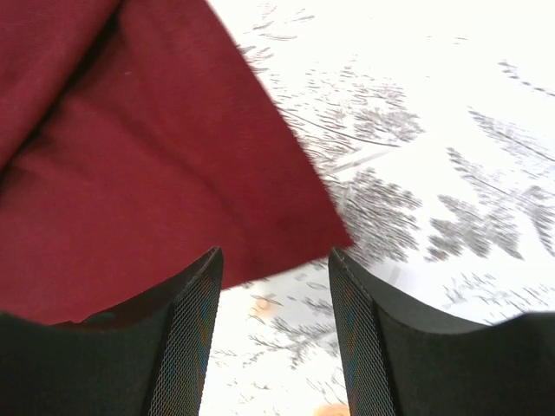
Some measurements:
depth of the surface at (281, 164)
Report lengths in m.
Answer: around 0.163 m
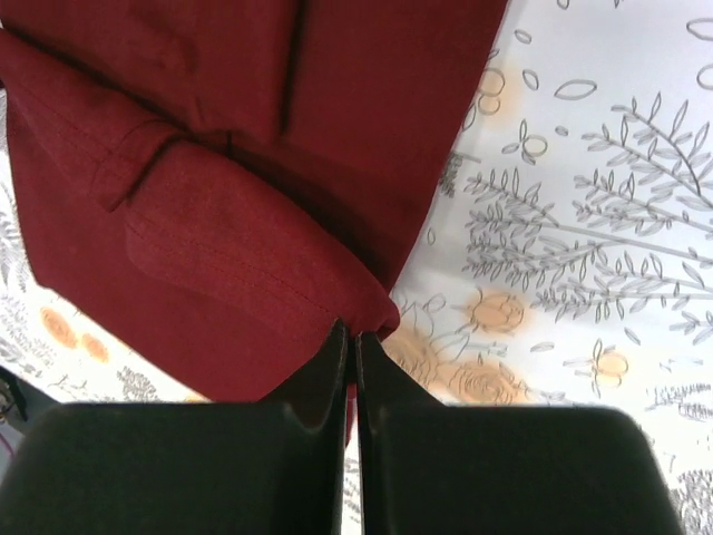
depth of the surface at (232, 354)
Report lengths in m.
Answer: around 0.230 m
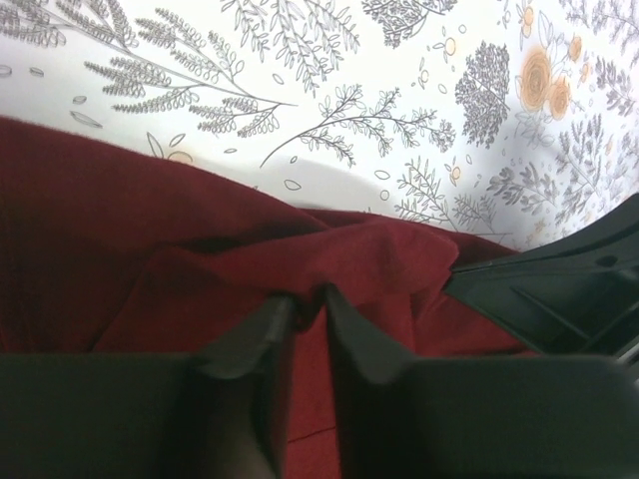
depth of the surface at (102, 109)
Report lengths in m.
Answer: around 0.127 m
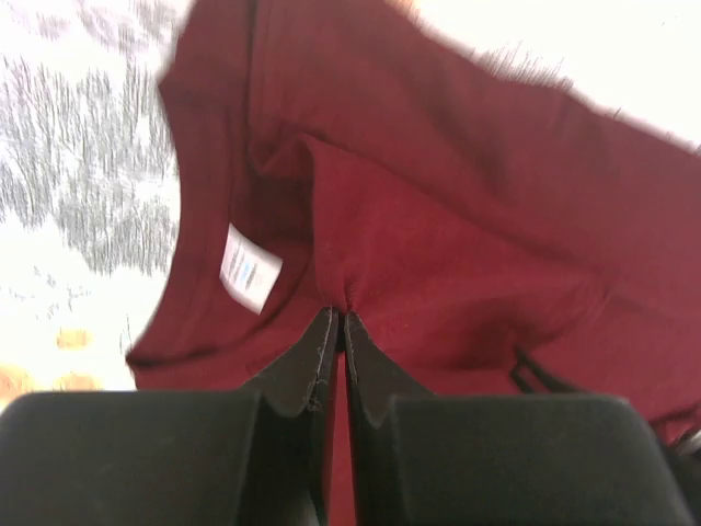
depth of the surface at (519, 105)
Report lengths in m.
Answer: around 0.218 m
